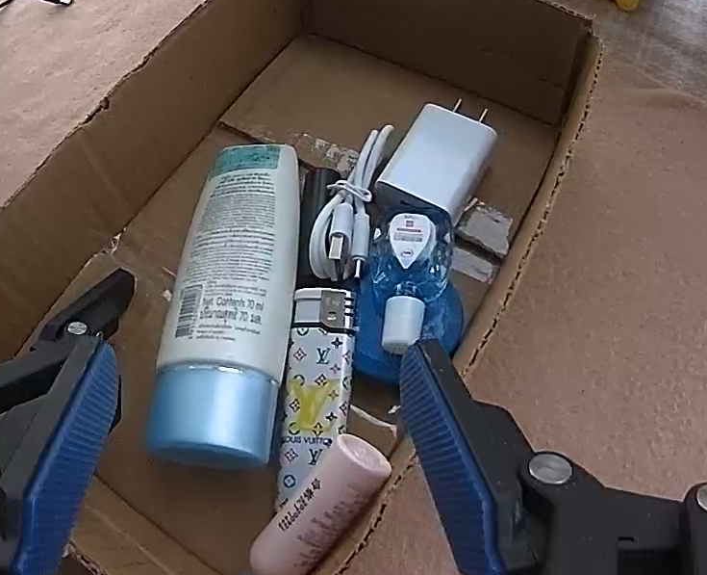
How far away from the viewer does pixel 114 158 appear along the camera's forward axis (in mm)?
234

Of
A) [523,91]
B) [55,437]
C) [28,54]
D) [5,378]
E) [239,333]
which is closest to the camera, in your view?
[55,437]

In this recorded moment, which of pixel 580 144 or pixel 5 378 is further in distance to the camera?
pixel 580 144

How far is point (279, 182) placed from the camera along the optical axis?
24.0cm

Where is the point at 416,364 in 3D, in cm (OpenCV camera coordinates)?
(1.2, 1.5, 11.5)

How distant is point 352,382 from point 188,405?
64 mm

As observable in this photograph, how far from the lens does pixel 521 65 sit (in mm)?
255

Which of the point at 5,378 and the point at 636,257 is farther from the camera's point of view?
the point at 636,257

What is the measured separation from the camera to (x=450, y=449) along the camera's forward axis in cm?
9.4

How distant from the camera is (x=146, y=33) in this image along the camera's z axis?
323mm

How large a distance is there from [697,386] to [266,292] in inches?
7.13

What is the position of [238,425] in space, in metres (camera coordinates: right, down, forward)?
(-0.035, 0.044, 0.183)

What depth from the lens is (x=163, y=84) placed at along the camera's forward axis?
23.8 cm

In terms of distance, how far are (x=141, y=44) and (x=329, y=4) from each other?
0.397 ft

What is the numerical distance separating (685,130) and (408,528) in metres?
0.235

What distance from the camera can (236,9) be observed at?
254mm

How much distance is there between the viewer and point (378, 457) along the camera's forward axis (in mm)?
176

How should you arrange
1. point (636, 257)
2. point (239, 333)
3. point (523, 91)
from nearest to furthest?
1. point (239, 333)
2. point (636, 257)
3. point (523, 91)

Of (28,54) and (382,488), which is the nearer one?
(382,488)

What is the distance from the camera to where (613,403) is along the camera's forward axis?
0.219 metres

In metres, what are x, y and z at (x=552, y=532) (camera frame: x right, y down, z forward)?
(0.028, 0.033, 0.073)

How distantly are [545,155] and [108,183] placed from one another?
19.7 centimetres

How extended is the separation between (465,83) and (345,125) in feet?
0.212
